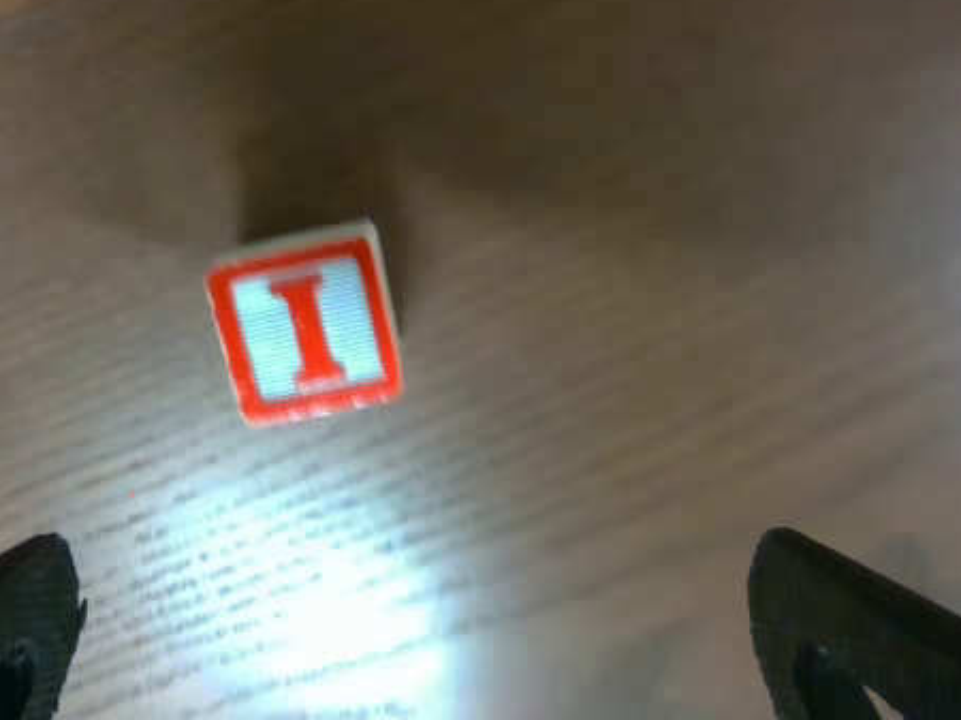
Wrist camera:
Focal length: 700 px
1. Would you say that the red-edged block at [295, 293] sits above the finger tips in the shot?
Yes.
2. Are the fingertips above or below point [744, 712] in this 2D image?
In the 2D image, the fingertips are above point [744, 712].
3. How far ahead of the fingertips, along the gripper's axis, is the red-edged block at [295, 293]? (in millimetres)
The red-edged block at [295, 293] is 37 mm ahead.
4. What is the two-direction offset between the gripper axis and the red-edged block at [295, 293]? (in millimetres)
It's 18 mm to the left and 29 mm up in the gripper's frame.
